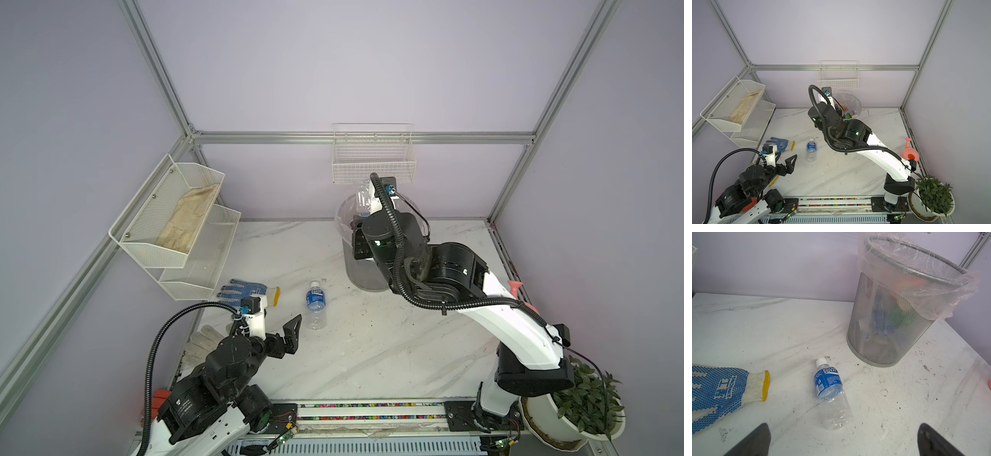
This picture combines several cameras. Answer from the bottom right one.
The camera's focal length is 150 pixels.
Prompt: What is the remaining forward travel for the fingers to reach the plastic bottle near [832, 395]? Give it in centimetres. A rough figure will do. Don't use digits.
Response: Nineteen centimetres

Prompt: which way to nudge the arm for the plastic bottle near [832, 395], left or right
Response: Left

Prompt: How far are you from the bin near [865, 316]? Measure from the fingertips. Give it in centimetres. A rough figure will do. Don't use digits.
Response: Thirty-three centimetres

